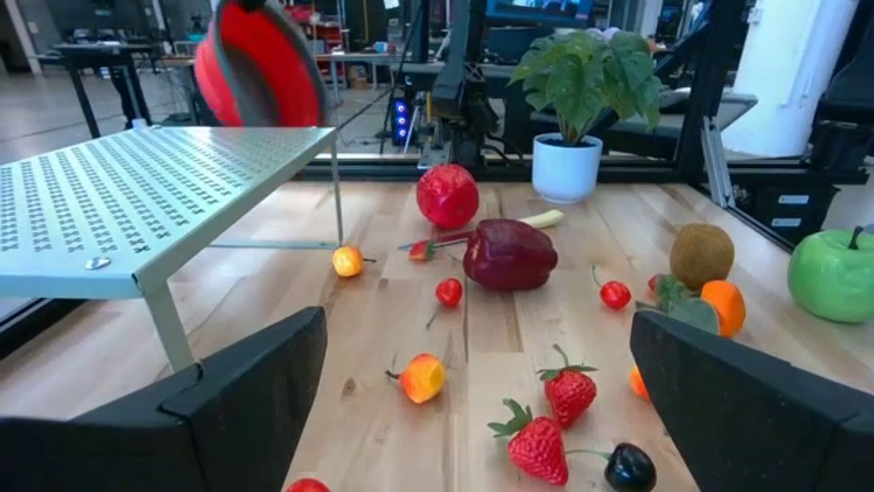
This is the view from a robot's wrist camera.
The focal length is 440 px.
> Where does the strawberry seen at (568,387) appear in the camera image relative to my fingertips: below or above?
Below
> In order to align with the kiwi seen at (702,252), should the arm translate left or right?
Right
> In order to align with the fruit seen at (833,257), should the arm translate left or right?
Right
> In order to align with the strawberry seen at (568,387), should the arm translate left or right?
Right
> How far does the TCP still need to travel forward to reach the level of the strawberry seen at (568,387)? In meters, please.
About 0.135 m
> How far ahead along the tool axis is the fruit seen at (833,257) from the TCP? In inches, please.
About 9.9 in
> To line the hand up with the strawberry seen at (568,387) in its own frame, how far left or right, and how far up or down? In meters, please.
Right 0.070 m, down 0.121 m
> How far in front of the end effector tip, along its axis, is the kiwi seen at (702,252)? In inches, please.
About 11.8 in
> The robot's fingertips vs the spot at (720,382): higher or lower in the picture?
Higher
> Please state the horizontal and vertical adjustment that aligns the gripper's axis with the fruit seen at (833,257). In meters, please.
Right 0.323 m, down 0.078 m
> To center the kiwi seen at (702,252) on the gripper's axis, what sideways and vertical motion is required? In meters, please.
Right 0.239 m, down 0.090 m
